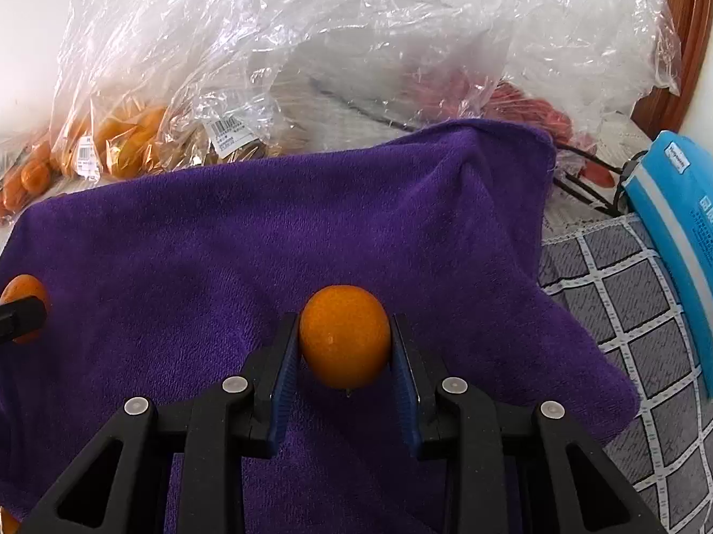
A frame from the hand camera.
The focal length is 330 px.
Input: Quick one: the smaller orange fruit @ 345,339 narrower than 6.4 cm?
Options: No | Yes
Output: Yes
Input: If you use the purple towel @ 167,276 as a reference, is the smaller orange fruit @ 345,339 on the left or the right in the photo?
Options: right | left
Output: right
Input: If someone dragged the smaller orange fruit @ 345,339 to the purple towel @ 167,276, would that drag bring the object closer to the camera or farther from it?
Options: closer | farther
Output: farther
